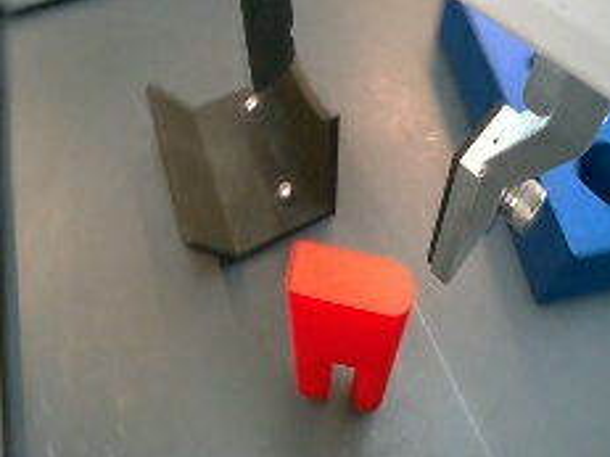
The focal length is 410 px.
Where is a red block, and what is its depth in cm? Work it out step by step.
Location: (349, 307)
Opposite edges: (291, 313), (398, 340)
Apparent size = √((398 - 291)² + (340 - 313)²) = 110 px
Actual size ≈ 4.8 cm
Depth = focal length · actual size / apparent size = 410 · 4.8 / 110 = 17.9 cm
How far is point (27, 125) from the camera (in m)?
0.342
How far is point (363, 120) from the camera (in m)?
0.353
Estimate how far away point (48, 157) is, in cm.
32.8
